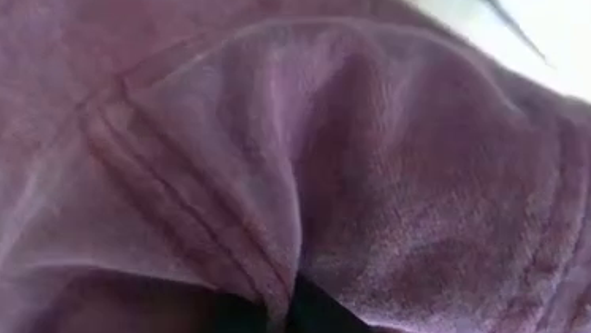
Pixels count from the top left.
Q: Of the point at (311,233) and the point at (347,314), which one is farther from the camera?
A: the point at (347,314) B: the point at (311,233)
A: B
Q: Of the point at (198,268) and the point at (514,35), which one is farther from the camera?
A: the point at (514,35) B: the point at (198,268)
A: A
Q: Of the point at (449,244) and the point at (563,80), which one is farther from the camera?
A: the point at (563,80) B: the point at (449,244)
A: A
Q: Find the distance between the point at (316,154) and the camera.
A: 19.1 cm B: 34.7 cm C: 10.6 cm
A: C
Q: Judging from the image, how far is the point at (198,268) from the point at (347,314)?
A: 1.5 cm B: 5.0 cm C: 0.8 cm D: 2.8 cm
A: D
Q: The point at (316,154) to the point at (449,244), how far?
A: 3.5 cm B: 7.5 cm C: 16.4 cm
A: A
